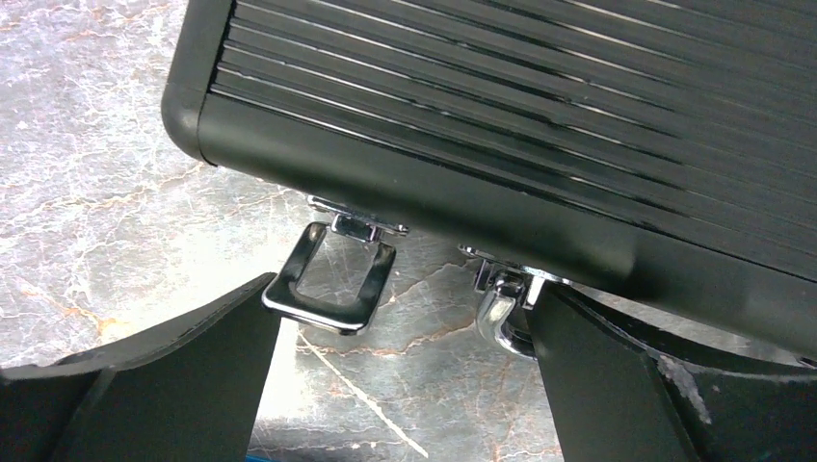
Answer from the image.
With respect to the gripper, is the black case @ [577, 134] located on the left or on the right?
Confirmed: right.
